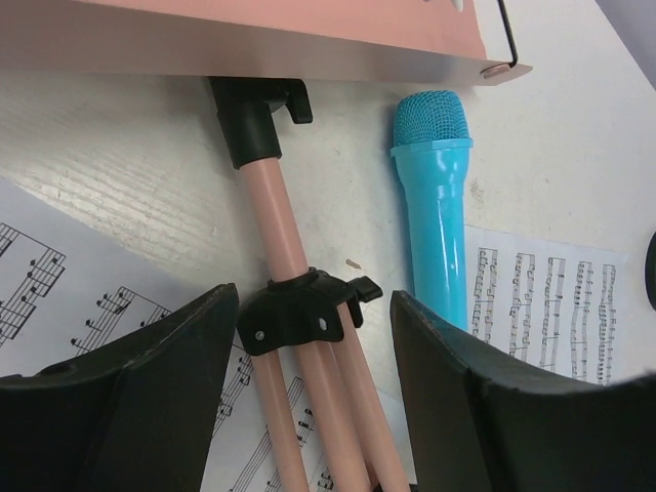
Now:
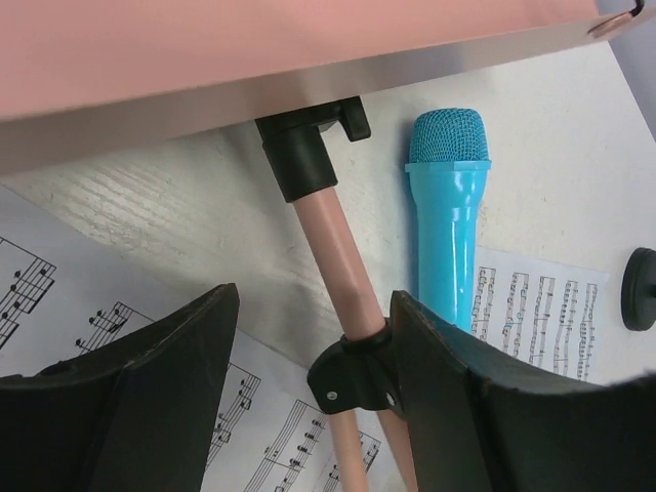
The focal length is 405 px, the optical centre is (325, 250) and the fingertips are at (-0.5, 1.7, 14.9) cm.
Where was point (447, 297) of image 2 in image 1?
[438, 274]
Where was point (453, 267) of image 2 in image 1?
[442, 243]
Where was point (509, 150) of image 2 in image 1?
[503, 132]
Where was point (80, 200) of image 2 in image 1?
[83, 197]
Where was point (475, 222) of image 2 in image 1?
[461, 200]
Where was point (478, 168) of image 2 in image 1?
[457, 146]
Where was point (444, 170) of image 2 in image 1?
[424, 150]
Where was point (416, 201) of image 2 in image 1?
[403, 184]
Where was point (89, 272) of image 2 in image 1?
[95, 260]
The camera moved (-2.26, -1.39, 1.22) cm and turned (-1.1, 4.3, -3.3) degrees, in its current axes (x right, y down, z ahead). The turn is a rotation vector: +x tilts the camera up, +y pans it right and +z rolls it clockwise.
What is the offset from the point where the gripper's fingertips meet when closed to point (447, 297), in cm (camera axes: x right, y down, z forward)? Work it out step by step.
Same point in image 1: (438, 274)
Lens distortion: small
Without the rotation = (438, 274) rotated by (1.1, -4.3, 3.3) degrees = (404, 271)
Parallax in x = 404 - 447 = -43 px
Pixels from centre = 404 - 325 = 79 px
Depth = (focal length * move right - pixels from centre * move ahead) / parallax = (405 * (-2.26) - 79 * 1.22) / (-43) = (-915.3 - 96.38) / (-43) = -1011.68 / (-43) = 23.5 cm
Right of the camera = (x - centre x) * depth / focal length = (447 - 325) * 23.5 / 405 = 7.1 cm
Down from the camera = (y - centre y) * depth / focal length = (297 - 250) * 23.5 / 405 = 2.7 cm
Offset = (right, down, depth) - fingertips = (7.1, 2.7, 23.5) - (-0.5, 1.7, 14.9) = (7.6, 1.0, 8.6) cm
Is that point where the fingertips would close? no
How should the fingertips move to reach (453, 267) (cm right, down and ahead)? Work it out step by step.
Same point in image 1: (442, 243)
Lens distortion: small
Without the rotation = (442, 243) rotated by (1.1, -4.3, 3.3) degrees = (410, 241)
Parallax in x = 410 - 453 = -43 px
Pixels from centre = 410 - 325 = 85 px
Depth = (focal length * move right - pixels from centre * move ahead) / parallax = (405 * (-2.26) - 85 * 1.22) / (-43) = (-915.3 - 103.7) / (-43) = -1019 / (-43) = 23.7 cm
Right of the camera = (x - centre x) * depth / focal length = (453 - 325) * 23.7 / 405 = 7.5 cm
Down from the camera = (y - centre y) * depth / focal length = (267 - 250) * 23.7 / 405 = 1.0 cm
Offset = (right, down, depth) - fingertips = (7.5, 1.0, 23.7) - (-0.5, 1.7, 14.9) = (8.0, -0.7, 8.8) cm
Is that point where the fingertips would close? no
